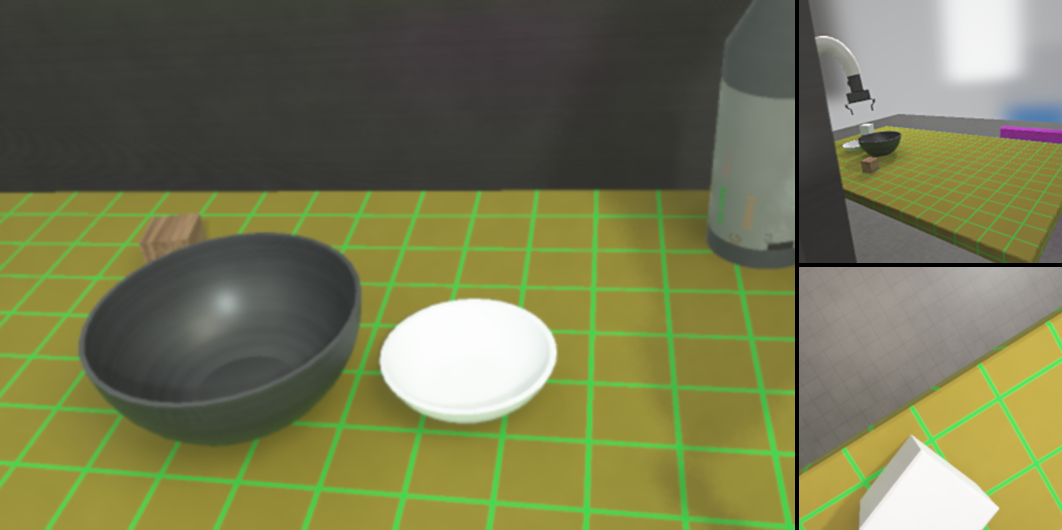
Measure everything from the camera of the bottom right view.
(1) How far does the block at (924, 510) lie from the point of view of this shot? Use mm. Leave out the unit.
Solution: 201
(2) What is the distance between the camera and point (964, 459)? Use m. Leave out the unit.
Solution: 0.253
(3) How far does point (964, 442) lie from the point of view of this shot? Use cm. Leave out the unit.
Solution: 25.2
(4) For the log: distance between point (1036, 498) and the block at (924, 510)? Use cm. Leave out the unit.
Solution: 9.1
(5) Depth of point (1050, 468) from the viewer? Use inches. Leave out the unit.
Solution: 10.3
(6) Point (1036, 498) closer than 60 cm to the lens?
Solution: yes
